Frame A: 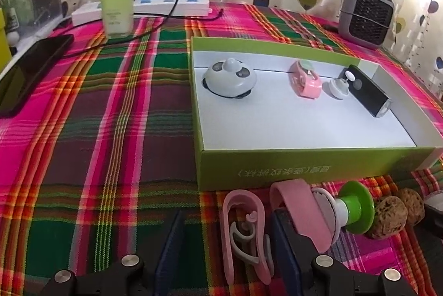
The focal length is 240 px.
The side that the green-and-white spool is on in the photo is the right.
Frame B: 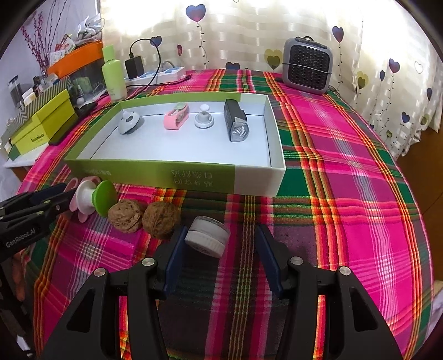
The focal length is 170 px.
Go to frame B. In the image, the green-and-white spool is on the left.
